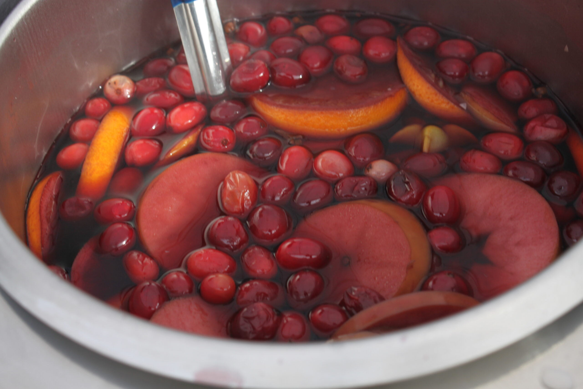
[request] is the red cranberry at (255, 322) over 0.038 metres wide
Reply YES or NO.
[reply] NO
[request] what depth is the apple slice at (184, 204) at
[reply] 0.297 metres
